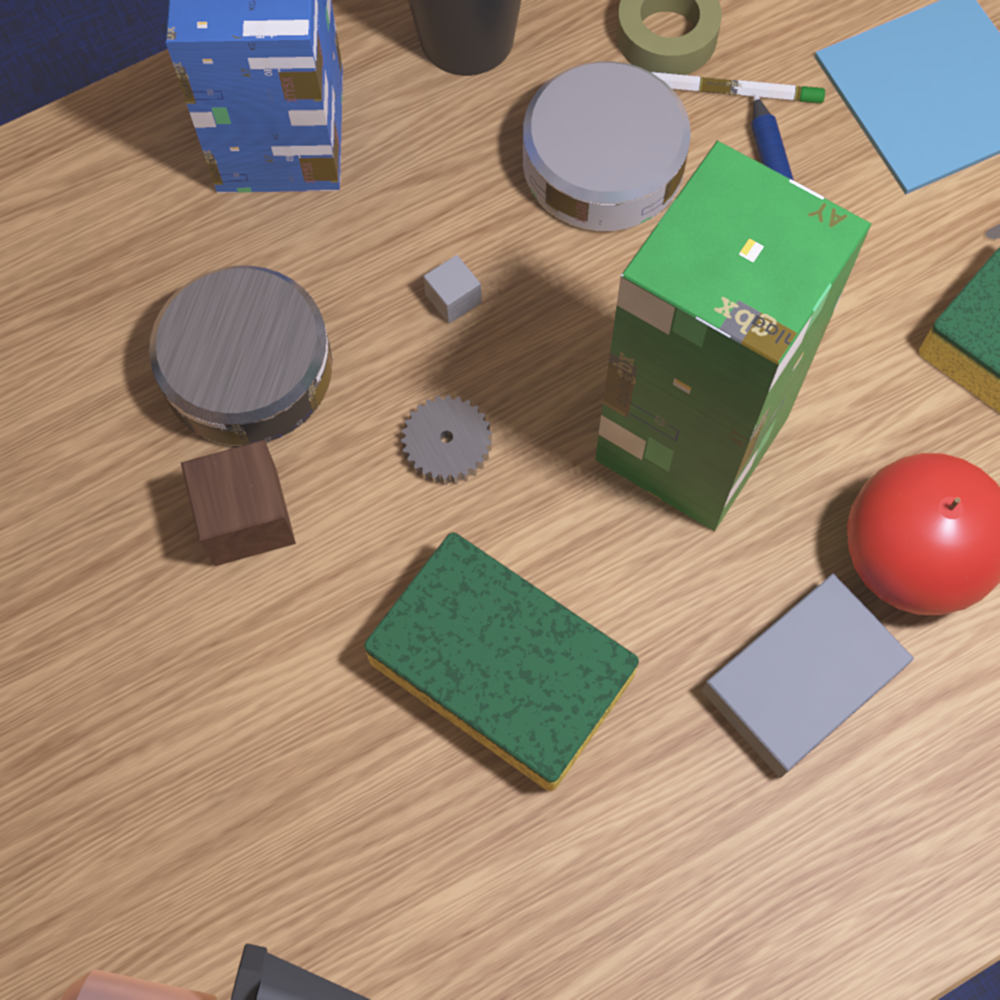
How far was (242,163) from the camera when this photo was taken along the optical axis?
75.5 cm

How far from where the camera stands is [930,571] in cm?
64.5

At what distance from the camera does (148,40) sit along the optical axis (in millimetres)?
1788

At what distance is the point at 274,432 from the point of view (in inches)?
28.31

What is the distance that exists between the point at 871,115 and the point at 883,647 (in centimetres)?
29.6

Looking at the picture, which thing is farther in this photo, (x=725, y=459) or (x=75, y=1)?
(x=75, y=1)

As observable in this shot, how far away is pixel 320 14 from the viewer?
2.317 feet

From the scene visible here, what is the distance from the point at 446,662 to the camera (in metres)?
0.66

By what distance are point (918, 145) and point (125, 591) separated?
0.47 metres

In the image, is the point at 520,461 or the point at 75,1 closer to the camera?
the point at 520,461

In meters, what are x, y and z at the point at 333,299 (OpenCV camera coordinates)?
(-0.085, -0.102, 0.759)

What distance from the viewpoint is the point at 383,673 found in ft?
2.25

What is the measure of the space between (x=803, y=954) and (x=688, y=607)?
0.532 feet

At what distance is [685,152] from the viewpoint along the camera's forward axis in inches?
29.54

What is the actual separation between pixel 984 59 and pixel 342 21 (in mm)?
349

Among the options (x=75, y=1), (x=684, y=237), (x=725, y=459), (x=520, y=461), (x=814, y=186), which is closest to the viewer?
(x=684, y=237)

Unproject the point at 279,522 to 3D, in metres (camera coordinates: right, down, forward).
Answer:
(-0.101, 0.010, 0.680)
